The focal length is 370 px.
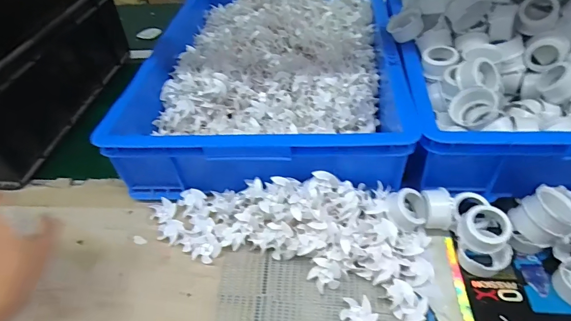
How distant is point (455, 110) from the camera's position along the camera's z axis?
493 mm

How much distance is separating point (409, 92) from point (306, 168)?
0.17 meters

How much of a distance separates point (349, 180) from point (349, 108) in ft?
0.47

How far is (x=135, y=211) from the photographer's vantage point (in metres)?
0.55

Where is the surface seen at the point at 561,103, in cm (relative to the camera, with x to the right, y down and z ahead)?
(39.2, -8.0, 54.0)

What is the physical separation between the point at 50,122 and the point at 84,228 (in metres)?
0.24

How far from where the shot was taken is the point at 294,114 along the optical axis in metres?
0.62

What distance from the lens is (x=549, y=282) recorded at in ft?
1.40

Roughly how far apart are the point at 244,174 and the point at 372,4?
46.8 centimetres

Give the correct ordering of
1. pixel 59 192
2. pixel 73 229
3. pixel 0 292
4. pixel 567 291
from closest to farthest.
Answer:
pixel 0 292, pixel 567 291, pixel 73 229, pixel 59 192

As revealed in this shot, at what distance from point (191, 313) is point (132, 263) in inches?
4.66

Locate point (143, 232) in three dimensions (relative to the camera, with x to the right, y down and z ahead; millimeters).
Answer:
(-201, 102, 518)

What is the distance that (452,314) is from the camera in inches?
16.03

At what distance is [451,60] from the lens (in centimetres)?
54.5

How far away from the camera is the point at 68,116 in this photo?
0.69 metres

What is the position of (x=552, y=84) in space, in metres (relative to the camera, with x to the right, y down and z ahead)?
(0.371, -0.105, 0.529)

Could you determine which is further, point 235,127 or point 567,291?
point 235,127

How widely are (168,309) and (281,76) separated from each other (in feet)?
1.40

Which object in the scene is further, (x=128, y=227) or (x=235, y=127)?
(x=235, y=127)

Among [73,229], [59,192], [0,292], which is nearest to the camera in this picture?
[0,292]

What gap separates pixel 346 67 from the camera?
0.64m

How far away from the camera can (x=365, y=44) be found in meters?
0.69

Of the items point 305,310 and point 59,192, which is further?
point 59,192
